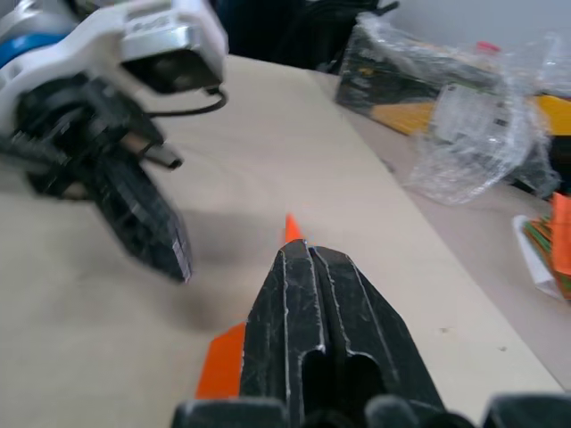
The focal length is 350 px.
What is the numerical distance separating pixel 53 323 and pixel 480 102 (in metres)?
0.422

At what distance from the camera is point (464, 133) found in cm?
38.4

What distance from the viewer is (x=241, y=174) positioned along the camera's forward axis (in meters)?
0.288

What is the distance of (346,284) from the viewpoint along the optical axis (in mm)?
71

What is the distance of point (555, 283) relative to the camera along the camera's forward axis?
0.915 ft

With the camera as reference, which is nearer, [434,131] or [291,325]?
[291,325]

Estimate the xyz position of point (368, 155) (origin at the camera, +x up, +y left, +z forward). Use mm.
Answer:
(62, -89, 382)

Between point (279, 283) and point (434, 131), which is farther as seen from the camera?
point (434, 131)

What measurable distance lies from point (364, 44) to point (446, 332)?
362mm

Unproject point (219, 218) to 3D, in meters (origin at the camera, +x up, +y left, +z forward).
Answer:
(-0.005, 0.046, 0.240)

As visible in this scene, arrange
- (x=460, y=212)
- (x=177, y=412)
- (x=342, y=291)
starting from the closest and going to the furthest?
(x=177, y=412) < (x=342, y=291) < (x=460, y=212)

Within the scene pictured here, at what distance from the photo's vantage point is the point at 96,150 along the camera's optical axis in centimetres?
15.7

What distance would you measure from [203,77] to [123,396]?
0.147 metres

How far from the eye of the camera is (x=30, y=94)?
0.510 feet

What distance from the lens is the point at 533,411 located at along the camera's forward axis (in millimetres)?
45

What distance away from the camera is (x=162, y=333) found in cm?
16.8

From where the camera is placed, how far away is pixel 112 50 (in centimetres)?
16.0

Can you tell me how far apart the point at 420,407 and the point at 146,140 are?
0.527 feet

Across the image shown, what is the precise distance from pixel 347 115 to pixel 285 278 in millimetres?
430

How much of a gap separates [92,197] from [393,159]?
316 mm

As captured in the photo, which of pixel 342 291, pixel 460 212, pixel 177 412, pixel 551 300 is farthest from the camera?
pixel 460 212

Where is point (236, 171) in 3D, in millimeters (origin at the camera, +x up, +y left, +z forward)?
(34, 41, 290)

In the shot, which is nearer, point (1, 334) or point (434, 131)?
point (1, 334)
